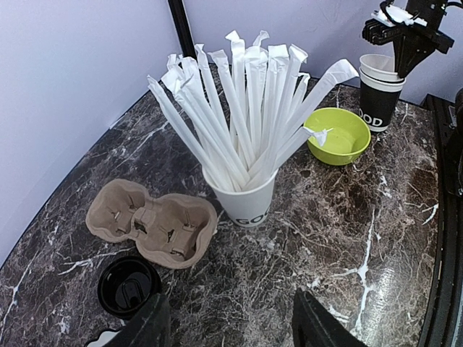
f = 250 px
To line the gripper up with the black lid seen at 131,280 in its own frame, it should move 13.5 cm left and 17.3 cm down.
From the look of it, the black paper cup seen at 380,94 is 34.6 cm from the camera.
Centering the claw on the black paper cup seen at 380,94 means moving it 25.4 cm right and 6.9 cm up.
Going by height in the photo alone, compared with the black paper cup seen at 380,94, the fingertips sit lower.
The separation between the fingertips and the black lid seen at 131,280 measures 27.1 cm.
